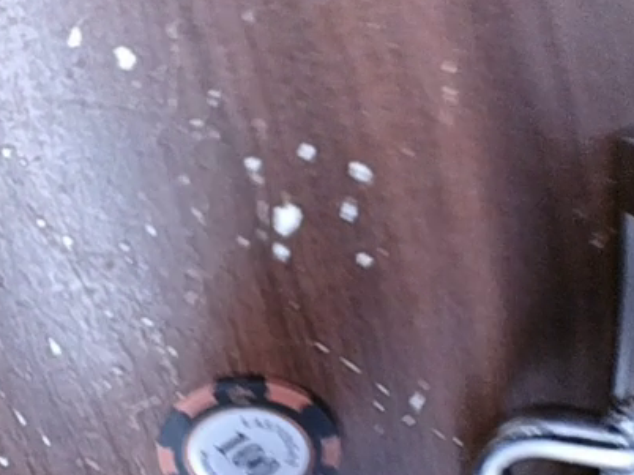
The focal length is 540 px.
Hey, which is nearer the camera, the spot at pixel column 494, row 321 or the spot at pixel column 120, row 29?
The spot at pixel column 120, row 29

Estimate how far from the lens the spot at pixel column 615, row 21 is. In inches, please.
3.5 in

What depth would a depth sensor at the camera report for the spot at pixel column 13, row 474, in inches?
4.3 in

